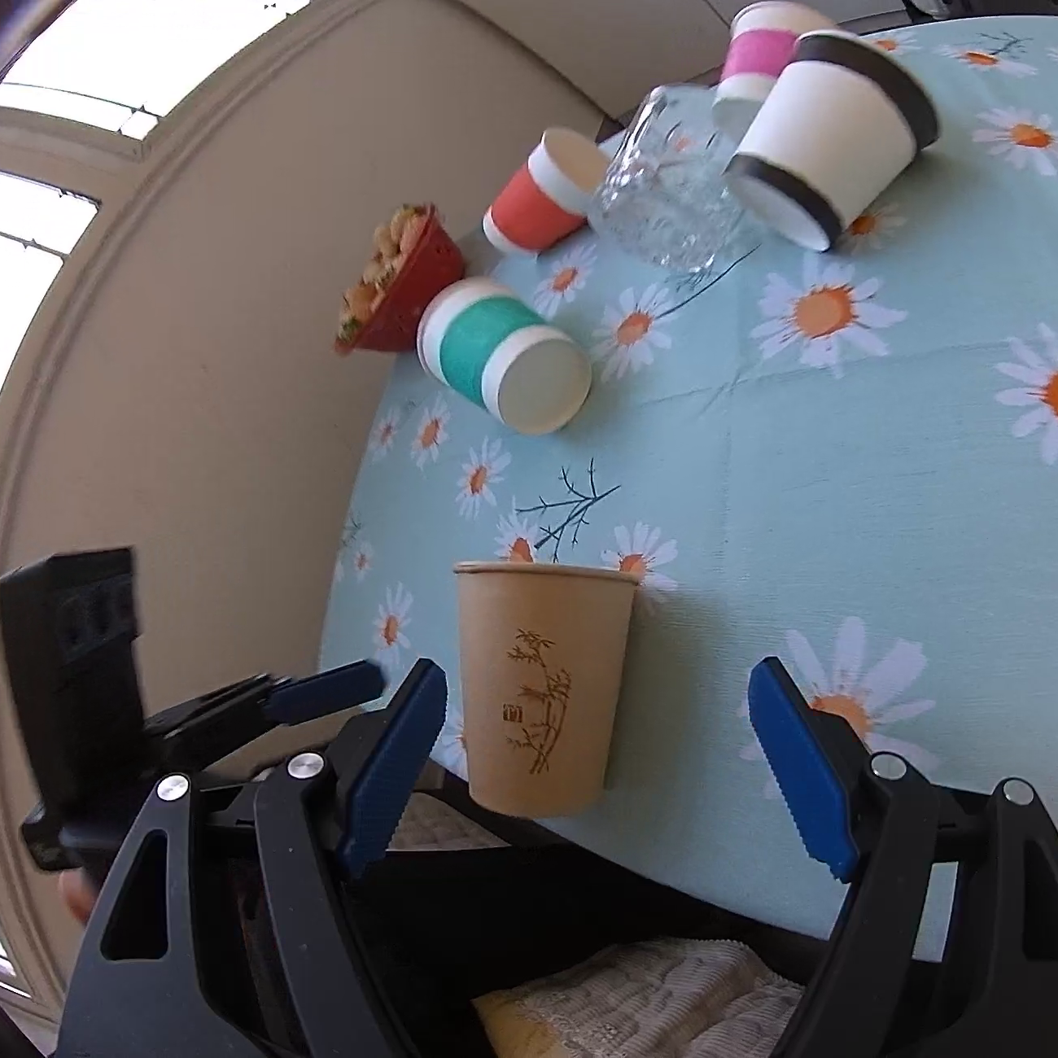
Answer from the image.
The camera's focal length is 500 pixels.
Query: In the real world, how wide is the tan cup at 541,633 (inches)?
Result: Roughly 2.2 in.
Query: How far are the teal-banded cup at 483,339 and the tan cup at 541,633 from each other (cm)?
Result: Roughly 15.6 cm.
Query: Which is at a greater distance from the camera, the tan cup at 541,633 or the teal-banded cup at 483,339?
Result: The teal-banded cup.
